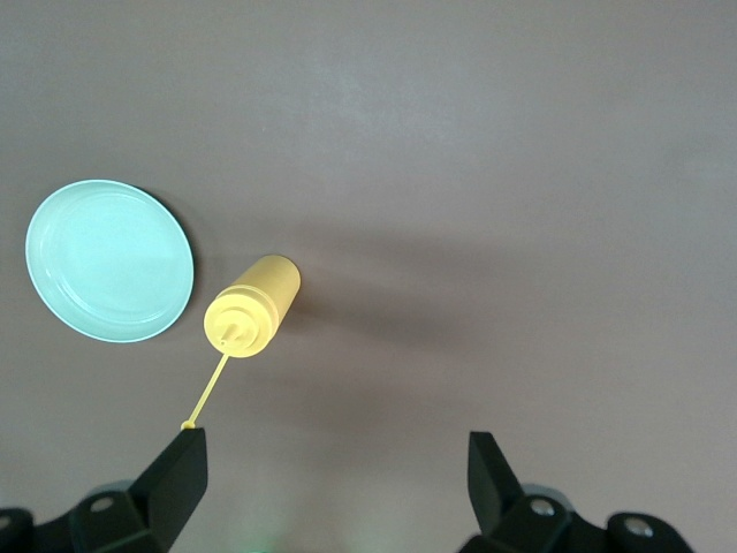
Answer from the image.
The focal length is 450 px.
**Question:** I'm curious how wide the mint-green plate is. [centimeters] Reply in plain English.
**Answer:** 20.0 centimeters, roughly.

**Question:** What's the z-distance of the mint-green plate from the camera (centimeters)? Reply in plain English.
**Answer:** 54.6 centimeters, roughly.

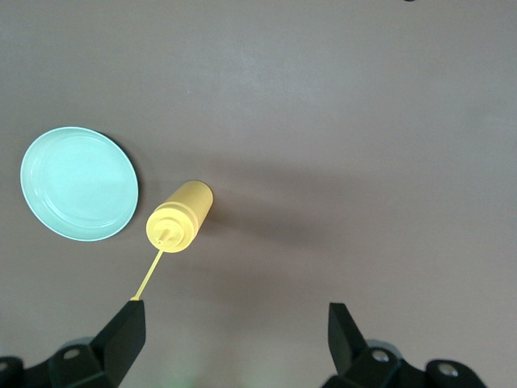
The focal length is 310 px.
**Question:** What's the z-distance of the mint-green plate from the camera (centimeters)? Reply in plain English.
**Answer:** 54.8 centimeters, roughly.

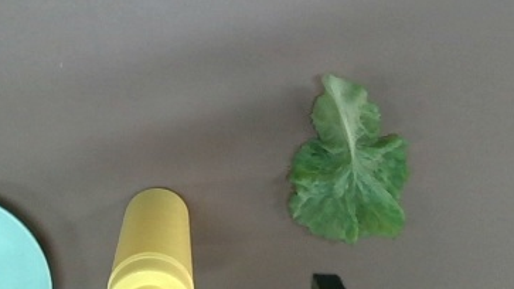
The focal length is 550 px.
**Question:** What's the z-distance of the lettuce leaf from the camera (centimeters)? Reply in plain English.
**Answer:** 51.7 centimeters, roughly.

